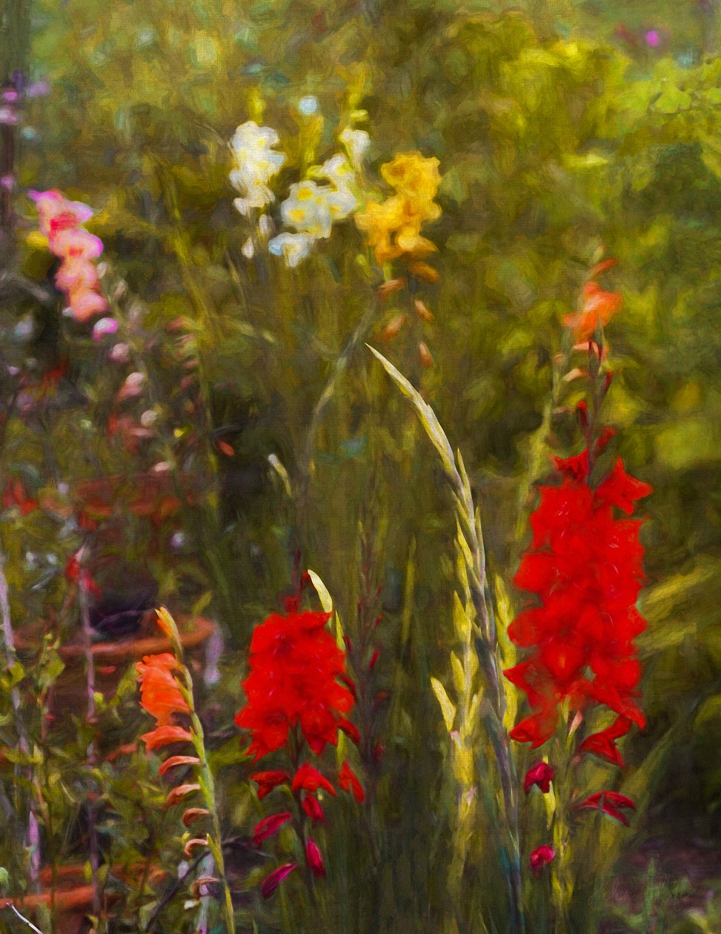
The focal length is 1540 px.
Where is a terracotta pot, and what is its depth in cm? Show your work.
Pixel: (117, 657)
Opposite edges: (20, 652), (216, 629)
Size in the image = √((216 − 20)² + (652 − 629)²) = 197 px
Physical size ≈ 33.6 cm
Distance = focal length × physical size / size in the image = 1540 × 33.6 / 197 = 262.7 cm
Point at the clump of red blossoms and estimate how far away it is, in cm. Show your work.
Pixel: (581, 605)
Opposite edges: (581, 751), (595, 445)
Size in the image = √((595 − 581)² + (751 − 445)²) = 306 px
Physical size ≈ 36.2 cm
Distance = focal length × physical size / size in the image = 1540 × 36.2 / 306 = 182.2 cm
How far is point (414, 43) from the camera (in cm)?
294.2
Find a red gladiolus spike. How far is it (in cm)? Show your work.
Pixel: (295, 683)
Opposite edges: (280, 748), (302, 614)
Size in the image = √((302 − 280)² + (748 − 614)²) = 136 px
Physical size ≈ 16.6 cm
Distance = focal length × physical size / size in the image = 1540 × 16.6 / 136 = 188.0 cm
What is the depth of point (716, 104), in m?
2.498
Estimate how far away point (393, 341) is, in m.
2.607
